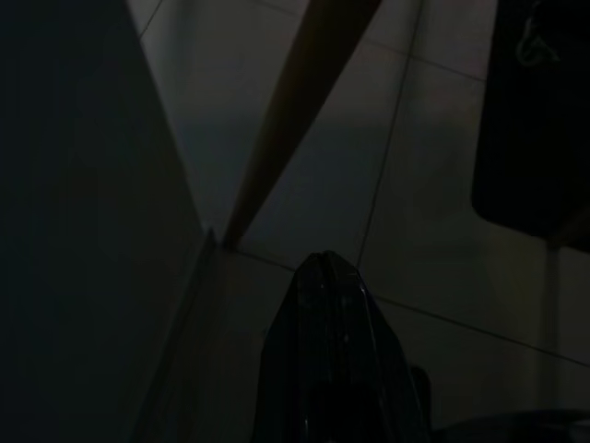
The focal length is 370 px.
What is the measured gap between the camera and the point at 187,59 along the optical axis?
82.4 cm

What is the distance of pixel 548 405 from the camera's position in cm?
70.7

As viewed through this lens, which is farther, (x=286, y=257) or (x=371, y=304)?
(x=286, y=257)

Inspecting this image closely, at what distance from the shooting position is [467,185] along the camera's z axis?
2.702 ft

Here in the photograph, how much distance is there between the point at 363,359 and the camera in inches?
2.75

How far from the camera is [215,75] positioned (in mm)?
821

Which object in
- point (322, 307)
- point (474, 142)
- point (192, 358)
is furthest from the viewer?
point (474, 142)

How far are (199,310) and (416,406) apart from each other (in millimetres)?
620

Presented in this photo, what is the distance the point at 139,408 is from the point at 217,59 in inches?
27.89

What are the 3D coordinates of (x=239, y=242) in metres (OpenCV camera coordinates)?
(-0.102, 0.035, 0.677)

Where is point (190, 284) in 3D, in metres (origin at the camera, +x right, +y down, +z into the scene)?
(-0.172, 0.101, 0.607)

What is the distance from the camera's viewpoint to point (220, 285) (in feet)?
2.188

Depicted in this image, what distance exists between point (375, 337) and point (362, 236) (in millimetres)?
690

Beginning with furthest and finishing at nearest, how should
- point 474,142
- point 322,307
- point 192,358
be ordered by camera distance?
point 474,142 > point 192,358 > point 322,307

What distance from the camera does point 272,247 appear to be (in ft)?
2.324

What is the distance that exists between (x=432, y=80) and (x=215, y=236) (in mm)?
640

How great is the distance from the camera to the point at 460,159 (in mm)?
838

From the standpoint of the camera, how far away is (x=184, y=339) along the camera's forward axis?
626 mm

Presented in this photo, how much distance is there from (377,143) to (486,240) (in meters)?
0.315

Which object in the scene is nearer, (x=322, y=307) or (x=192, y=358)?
(x=322, y=307)

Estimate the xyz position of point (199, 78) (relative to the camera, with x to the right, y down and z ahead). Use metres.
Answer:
(-0.212, -0.318, 0.813)

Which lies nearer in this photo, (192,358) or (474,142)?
(192,358)

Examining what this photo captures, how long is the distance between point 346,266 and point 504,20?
1184mm
